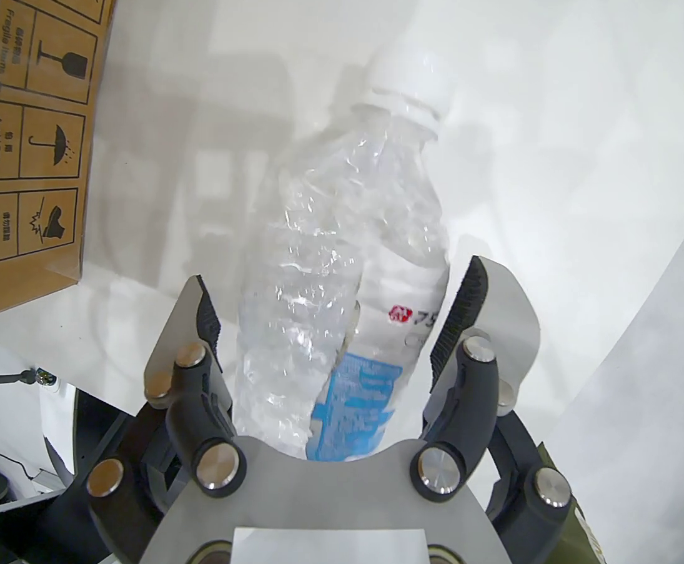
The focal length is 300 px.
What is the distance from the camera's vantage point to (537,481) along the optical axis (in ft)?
0.214

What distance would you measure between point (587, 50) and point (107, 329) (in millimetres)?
294

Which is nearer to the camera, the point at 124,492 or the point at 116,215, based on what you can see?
the point at 124,492

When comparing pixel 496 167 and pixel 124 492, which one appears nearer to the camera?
pixel 124 492

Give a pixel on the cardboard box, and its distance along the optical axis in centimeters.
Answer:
(21,130), 11.4 centimeters

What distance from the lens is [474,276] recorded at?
0.334 feet

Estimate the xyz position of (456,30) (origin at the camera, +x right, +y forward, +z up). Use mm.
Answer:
(47, 116, 104)

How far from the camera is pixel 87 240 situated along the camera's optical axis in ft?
0.560

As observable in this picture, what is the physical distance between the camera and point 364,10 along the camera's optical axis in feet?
0.387

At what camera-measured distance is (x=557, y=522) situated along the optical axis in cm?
5.9

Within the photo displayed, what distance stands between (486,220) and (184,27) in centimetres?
16.8

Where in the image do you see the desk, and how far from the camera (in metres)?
[551, 130], 0.122 metres

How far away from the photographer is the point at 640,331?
72.2 cm

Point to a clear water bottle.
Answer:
(345, 205)

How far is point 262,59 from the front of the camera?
129mm

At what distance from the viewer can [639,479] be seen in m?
0.836

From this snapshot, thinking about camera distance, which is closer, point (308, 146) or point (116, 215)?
point (308, 146)

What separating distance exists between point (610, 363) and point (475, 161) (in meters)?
0.933

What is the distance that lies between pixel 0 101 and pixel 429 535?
0.639 ft

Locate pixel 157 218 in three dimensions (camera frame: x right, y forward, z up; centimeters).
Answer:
(-10.3, 16.0, 3.4)
